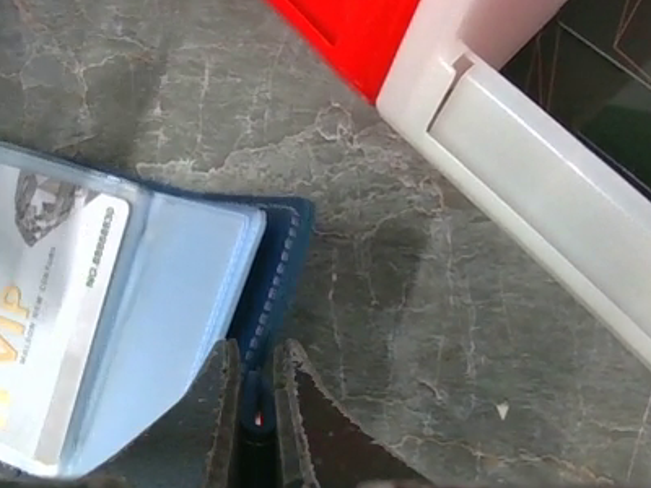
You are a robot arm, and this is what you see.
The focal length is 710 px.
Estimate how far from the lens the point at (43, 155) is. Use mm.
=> Roughly 219 millimeters.
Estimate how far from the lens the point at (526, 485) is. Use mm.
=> Roughly 182 millimeters.
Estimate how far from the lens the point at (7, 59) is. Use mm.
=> Roughly 243 millimeters.
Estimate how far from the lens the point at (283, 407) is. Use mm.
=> Roughly 103 millimeters.
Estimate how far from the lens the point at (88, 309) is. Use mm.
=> Roughly 206 millimeters.
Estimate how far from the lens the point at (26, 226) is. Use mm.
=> Roughly 216 millimeters.
